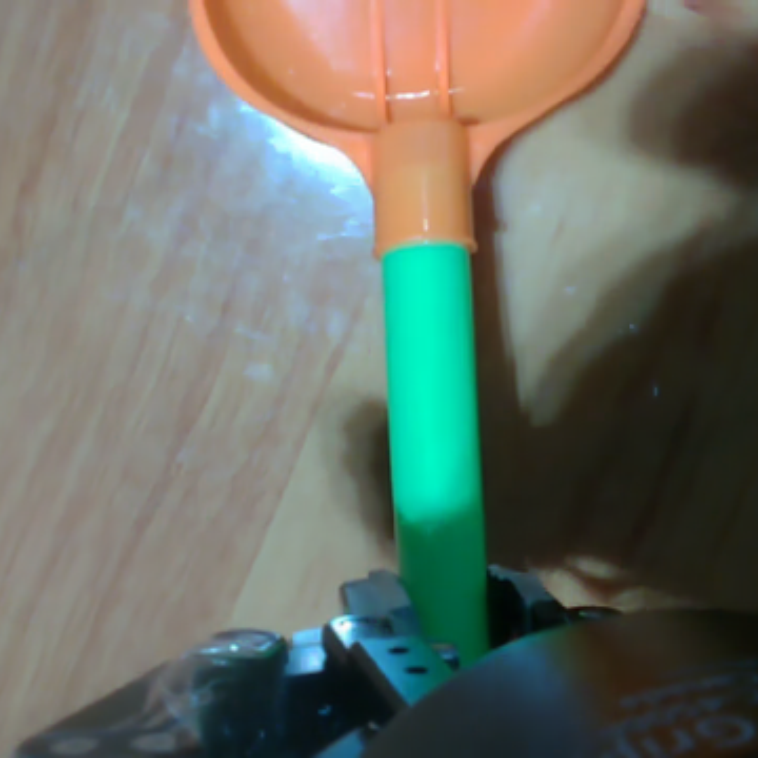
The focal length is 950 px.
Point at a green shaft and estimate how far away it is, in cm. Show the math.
Pixel: (430, 295)
Endpoints: (392, 456), (478, 451)
Span in the image = sqrt((478 - 392)^2 + (456 - 451)^2) = 86 px
Actual span: about 1.6 cm
Distance = focal length * actual span / span in the image = 950 * 1.6 / 86 = 17.7 cm
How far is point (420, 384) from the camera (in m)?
0.183
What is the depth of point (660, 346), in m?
0.248
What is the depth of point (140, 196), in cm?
26.4
